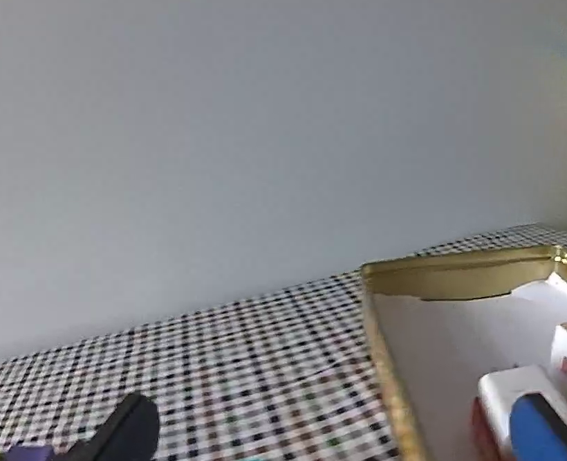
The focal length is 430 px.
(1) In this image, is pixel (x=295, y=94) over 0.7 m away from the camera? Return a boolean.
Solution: False
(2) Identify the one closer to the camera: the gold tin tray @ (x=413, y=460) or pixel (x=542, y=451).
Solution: Pixel (x=542, y=451)
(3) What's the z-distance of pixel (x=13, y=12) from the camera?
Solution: ~0.323 m
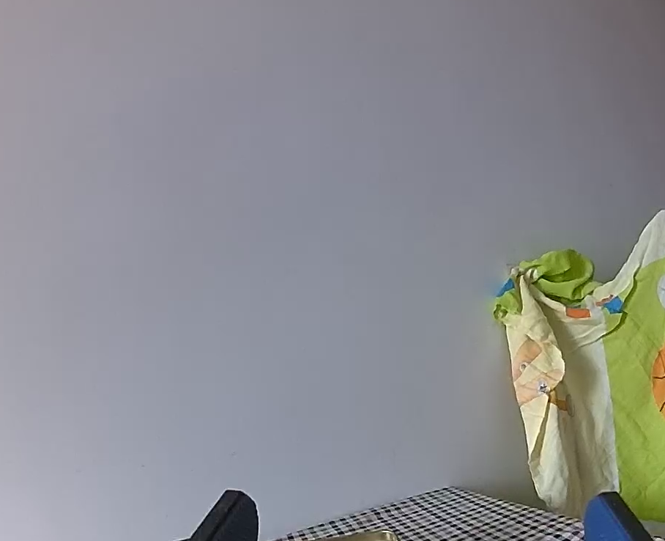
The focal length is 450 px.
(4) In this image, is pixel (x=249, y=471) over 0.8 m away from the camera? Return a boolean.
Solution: False
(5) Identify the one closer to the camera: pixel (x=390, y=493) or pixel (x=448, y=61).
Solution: Pixel (x=390, y=493)
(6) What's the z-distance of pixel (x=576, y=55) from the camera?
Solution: ~0.915 m
